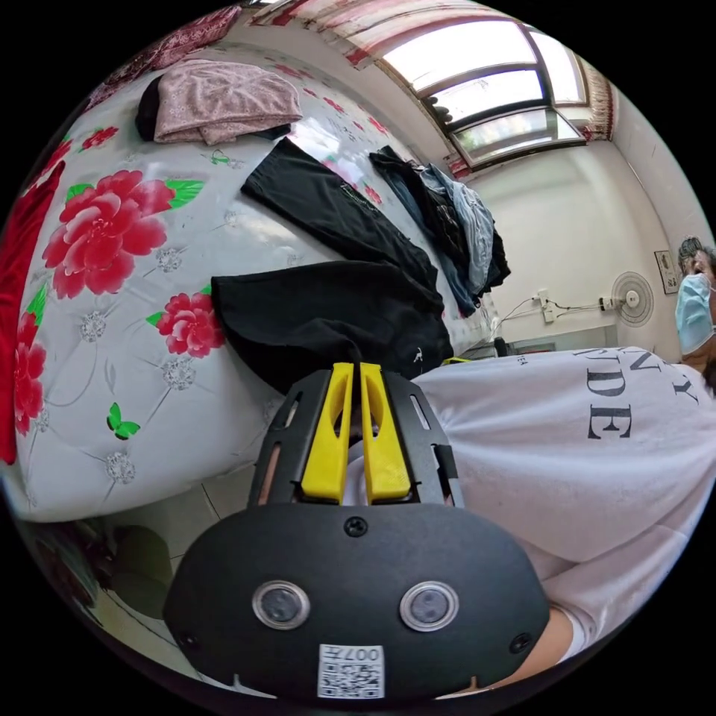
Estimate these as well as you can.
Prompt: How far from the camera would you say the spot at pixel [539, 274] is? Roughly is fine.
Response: ~156 centimetres.

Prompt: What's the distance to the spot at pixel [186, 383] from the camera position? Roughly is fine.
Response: ~18 centimetres.

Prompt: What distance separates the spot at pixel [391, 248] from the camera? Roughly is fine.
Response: ~52 centimetres.

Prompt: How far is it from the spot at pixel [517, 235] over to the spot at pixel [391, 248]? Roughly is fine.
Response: ~215 centimetres.

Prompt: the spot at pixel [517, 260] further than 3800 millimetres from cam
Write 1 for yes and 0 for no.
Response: 0

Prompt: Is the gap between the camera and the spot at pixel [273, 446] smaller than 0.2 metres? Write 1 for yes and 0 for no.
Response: 1

